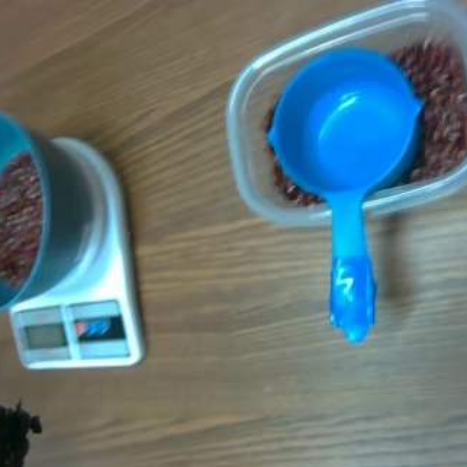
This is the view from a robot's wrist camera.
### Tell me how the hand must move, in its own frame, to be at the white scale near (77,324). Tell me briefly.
You'd move 17.6cm to the left, 17.3cm down and 31.1cm forward.

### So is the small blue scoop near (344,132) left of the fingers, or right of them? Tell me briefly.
Right.

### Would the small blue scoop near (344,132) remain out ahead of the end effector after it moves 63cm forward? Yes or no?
No

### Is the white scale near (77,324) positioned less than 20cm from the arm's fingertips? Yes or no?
No

